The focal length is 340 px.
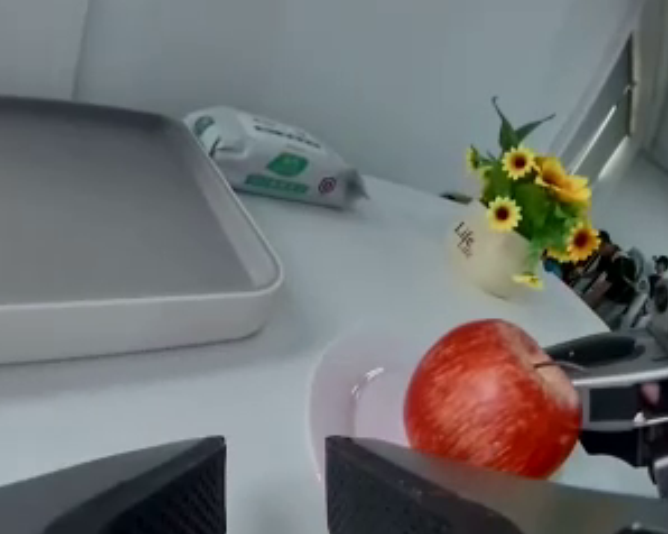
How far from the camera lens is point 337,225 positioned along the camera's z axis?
13.78 inches

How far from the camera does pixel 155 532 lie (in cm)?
5.2

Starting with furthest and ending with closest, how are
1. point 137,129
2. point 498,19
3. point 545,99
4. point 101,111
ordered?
1. point 545,99
2. point 498,19
3. point 137,129
4. point 101,111

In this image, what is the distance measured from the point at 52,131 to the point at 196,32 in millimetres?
280

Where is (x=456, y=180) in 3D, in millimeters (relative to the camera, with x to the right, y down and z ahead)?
(435, -303, 1173)

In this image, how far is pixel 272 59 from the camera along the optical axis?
1.614 feet

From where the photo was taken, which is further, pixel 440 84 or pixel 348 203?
pixel 440 84

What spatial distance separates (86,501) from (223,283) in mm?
149

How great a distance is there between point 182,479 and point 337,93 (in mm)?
676

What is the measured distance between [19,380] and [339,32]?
2.126 ft

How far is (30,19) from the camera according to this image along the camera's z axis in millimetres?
244

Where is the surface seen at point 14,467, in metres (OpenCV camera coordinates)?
(-0.108, 0.071, 0.074)

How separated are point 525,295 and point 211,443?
50.6cm

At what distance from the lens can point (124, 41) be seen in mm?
339

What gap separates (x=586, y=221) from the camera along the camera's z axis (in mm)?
307

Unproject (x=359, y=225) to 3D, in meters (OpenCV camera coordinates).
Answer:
(0.029, -0.047, 0.381)

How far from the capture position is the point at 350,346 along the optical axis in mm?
209

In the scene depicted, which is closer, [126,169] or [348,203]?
[126,169]

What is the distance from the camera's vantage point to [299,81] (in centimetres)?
55.0

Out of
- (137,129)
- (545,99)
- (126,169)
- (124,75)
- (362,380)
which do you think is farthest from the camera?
(545,99)

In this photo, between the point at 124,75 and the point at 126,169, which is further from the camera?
the point at 124,75

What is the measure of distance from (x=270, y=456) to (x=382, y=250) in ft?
0.84

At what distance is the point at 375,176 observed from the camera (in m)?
0.87
